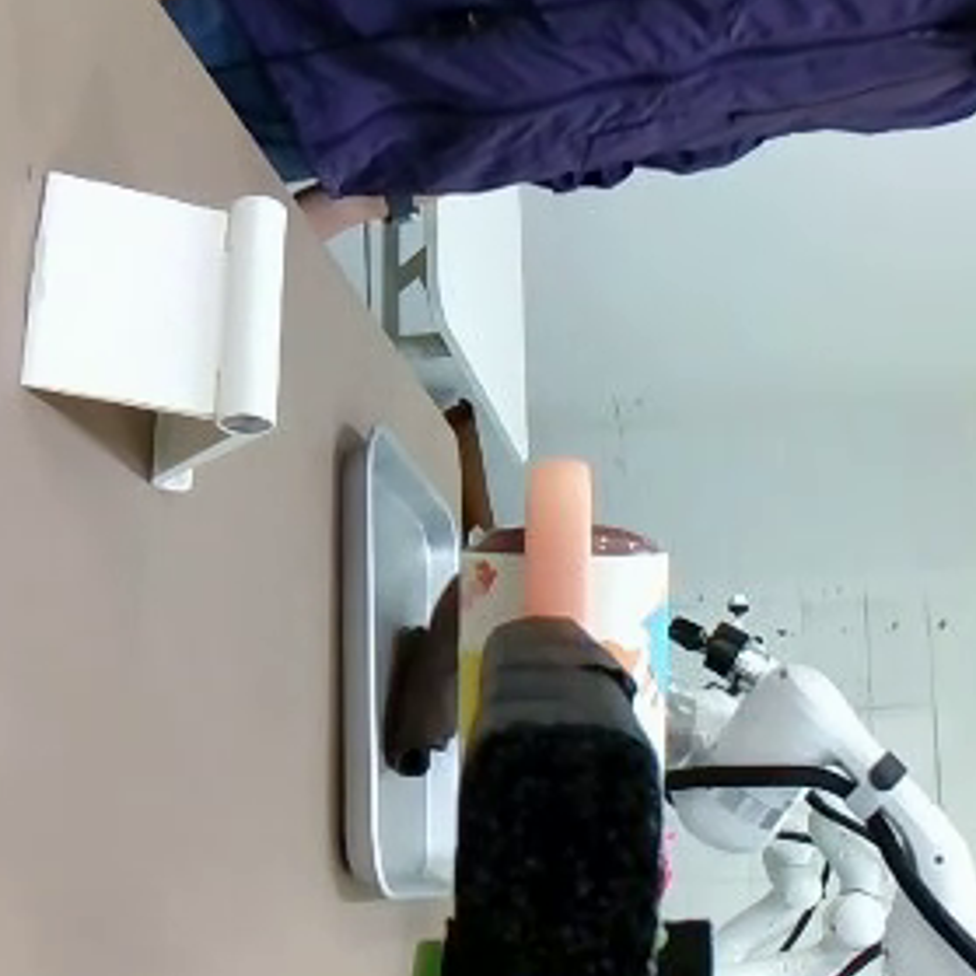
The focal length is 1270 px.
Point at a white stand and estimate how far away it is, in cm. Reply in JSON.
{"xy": [155, 299], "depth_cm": 53.5}
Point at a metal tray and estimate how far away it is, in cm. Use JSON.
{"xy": [379, 851], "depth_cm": 88.2}
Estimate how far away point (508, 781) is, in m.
0.104
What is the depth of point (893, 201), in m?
2.973
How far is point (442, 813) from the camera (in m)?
1.083
